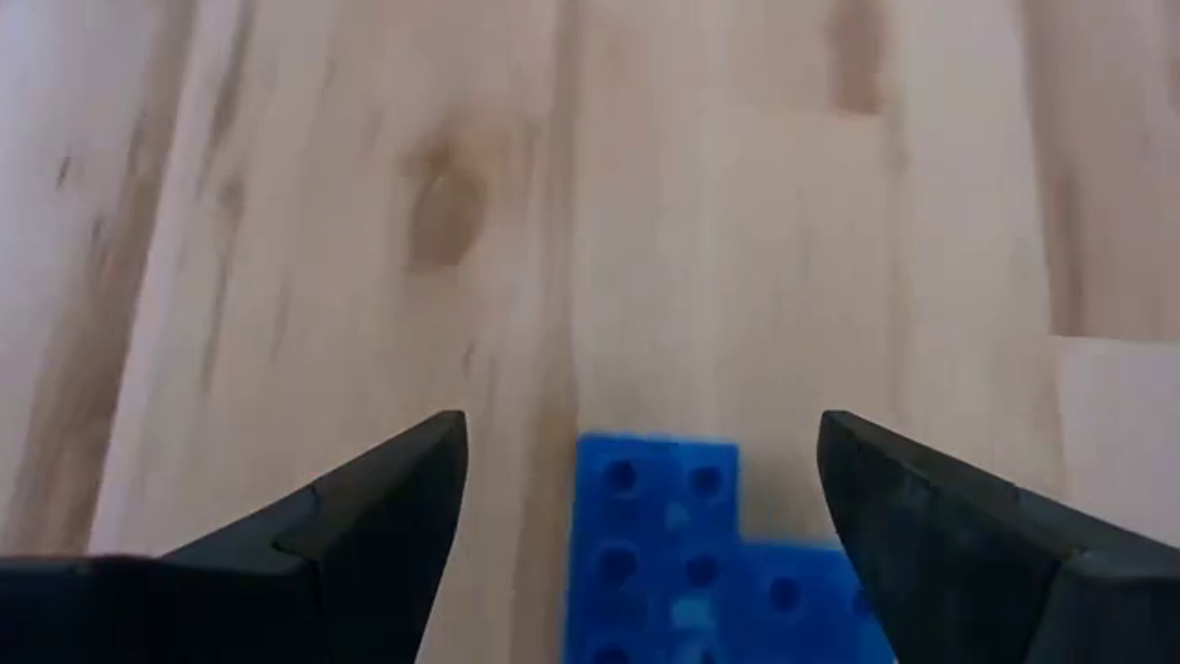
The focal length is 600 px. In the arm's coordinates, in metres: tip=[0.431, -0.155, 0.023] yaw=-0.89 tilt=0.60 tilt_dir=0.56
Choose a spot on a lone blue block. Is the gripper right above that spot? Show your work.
Lone blue block: at (692, 556)
Going straight down, the gripper lands at: (638, 446)
Error right in the picture ~ 0.009 m
Error up in the picture ~ -0.022 m
Picture right, in the arm's axes = (cos(yaw), sin(yaw)) = (cos(-0.89), sin(-0.89)) = (0.629, -0.777)
Picture up, in the arm's axes = (-sin(yaw), cos(yaw)) = (0.777, 0.629)
Move = error right * picture right + error up * picture up = 0.009 * (0.629, -0.777) + (-0.022) * (0.777, 0.629) = (-0.011, -0.021) m
New position = tip + move = (0.431, -0.155) + (-0.011, -0.021) = (0.420, -0.176) m
Distance to move = sqrt((-0.011)**2 + (-0.021)**2) = 0.024 m
Lined up (within 0.02 m)? 0.024 >= 0.02, so no
